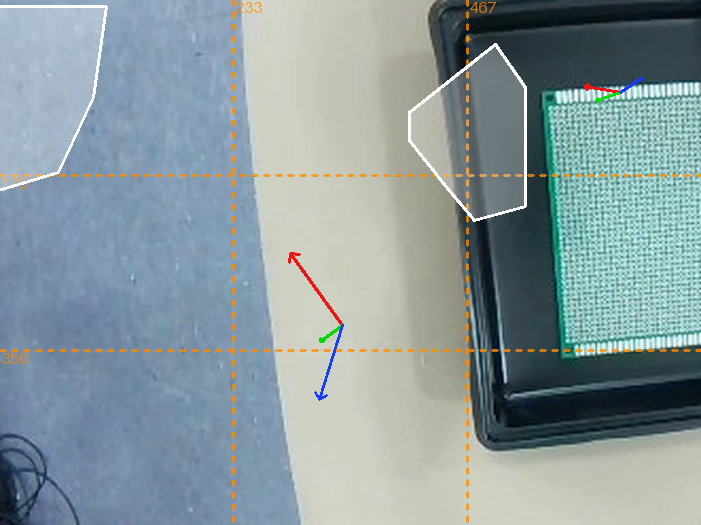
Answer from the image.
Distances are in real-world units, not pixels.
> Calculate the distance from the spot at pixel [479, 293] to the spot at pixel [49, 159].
Around 1.17 meters.
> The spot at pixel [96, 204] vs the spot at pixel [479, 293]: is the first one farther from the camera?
Yes.
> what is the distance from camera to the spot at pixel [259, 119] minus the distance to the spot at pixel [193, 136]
Around -0.90 meters.
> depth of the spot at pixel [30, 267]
Around 1.35 meters.
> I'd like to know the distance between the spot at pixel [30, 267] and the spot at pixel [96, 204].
Around 0.19 meters.
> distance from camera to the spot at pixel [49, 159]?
Around 1.29 meters.
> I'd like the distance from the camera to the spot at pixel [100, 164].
Around 1.28 meters.
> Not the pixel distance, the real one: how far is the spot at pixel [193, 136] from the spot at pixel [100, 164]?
Around 0.18 meters.
